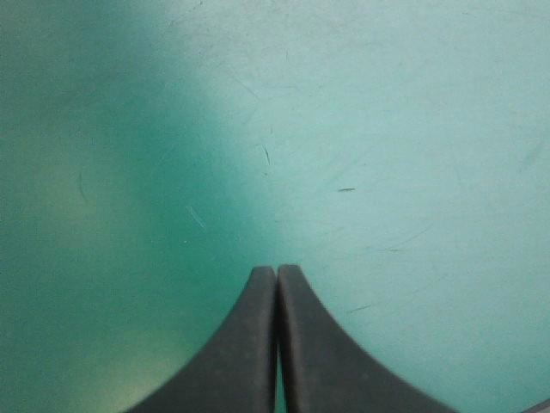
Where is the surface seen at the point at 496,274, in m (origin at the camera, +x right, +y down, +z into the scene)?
(0.112, 0.044, 0.214)

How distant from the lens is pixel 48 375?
0.745ft

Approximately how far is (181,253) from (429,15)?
210mm

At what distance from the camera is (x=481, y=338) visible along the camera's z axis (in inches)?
8.07

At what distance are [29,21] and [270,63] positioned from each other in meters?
0.188

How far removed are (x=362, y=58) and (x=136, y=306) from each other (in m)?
0.197

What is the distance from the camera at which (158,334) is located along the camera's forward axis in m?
0.227

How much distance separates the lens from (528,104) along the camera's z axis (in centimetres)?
24.0

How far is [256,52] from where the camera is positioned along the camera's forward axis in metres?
0.280

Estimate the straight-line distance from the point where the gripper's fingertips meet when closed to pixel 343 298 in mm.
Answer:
109

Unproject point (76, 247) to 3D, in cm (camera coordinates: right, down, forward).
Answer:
(-11.4, 3.6, 25.0)

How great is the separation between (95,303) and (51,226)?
5.7 cm

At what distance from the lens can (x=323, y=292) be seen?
22.2 centimetres

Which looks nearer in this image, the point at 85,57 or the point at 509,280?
the point at 509,280

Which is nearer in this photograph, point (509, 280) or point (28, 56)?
point (509, 280)

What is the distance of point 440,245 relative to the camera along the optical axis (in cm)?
22.2

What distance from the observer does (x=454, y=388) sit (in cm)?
20.0

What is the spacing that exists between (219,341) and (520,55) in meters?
0.253

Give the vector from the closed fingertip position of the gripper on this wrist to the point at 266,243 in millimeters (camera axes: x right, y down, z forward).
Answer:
(-4, 1, 115)

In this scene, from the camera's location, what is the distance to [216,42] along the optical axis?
0.944 feet

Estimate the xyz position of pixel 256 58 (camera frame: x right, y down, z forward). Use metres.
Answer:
(-0.010, -0.083, 0.278)

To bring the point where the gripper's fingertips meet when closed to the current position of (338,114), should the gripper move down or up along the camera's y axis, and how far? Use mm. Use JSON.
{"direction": "up", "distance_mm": 75}

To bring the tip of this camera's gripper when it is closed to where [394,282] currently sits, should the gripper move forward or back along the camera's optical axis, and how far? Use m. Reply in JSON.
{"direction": "forward", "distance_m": 0.099}

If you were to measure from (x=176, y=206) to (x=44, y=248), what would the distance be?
82 millimetres
